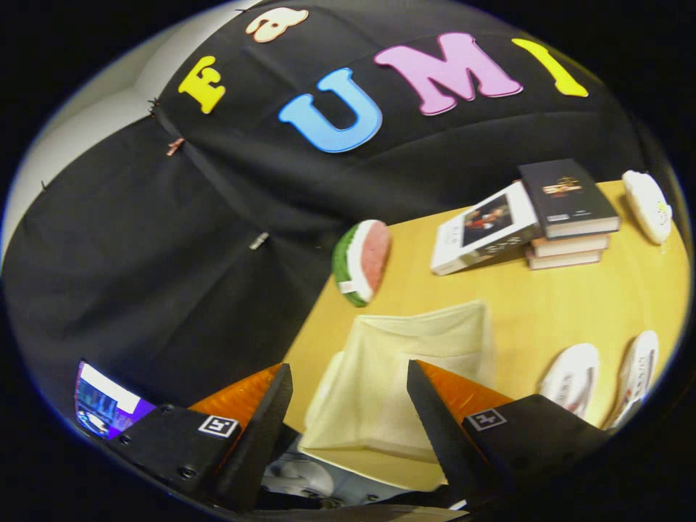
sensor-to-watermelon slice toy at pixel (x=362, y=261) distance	58 centimetres.
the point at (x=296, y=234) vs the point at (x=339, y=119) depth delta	31 centimetres.
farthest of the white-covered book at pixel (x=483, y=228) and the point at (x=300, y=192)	The point at (x=300, y=192).
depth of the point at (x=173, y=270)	63 centimetres.
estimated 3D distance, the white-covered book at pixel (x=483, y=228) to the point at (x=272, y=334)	78 centimetres.
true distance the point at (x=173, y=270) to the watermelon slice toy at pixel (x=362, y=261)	62 centimetres.
